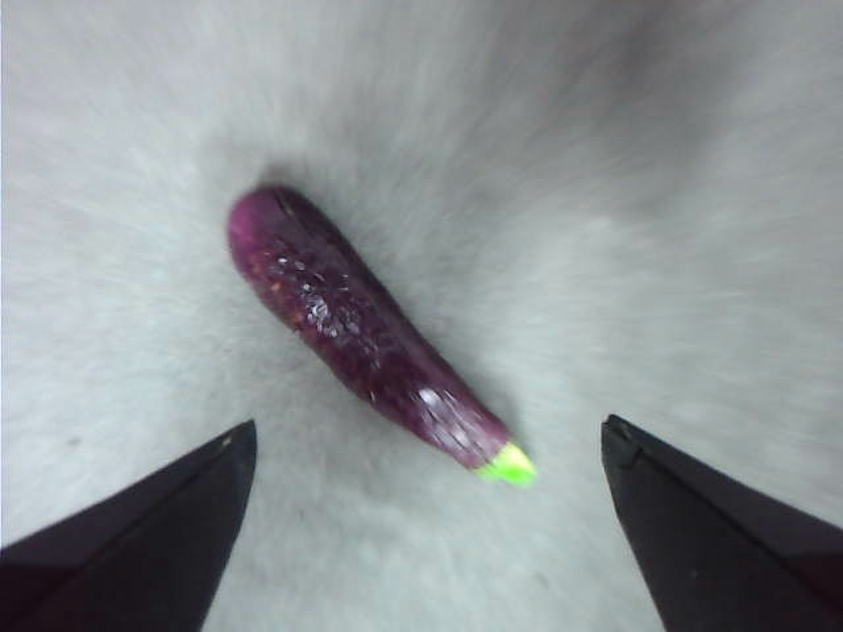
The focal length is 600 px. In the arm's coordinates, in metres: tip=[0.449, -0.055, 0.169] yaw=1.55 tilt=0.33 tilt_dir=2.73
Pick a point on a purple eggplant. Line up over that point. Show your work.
Purple eggplant: at (361, 341)
Spot straight below the gripper: (396, 368)
Gap right in the image ≈ -0.014 m
Gap up in the image ≈ 0.011 m
Image right, in the arm's axes = (cos(yaw), sin(yaw)) = (cos(1.55), sin(1.55)) = (0.021, 1.000)
Image up, in the arm's axes = (-sin(yaw), cos(yaw)) = (-1.000, 0.021)
Move = gap right × image right + gap up × image up = -0.014 × (0.021, 1.000) + 0.011 × (-1.000, 0.021) = (-0.011, -0.014) m
Goal = tip + move = (0.449, -0.055) + (-0.011, -0.014) = (0.438, -0.069) m
Distance to move = √((-0.011)² + (-0.014)²) = 0.018 m
Lined up already (within 0.02 m)? 0.018 < 0.02, so yes
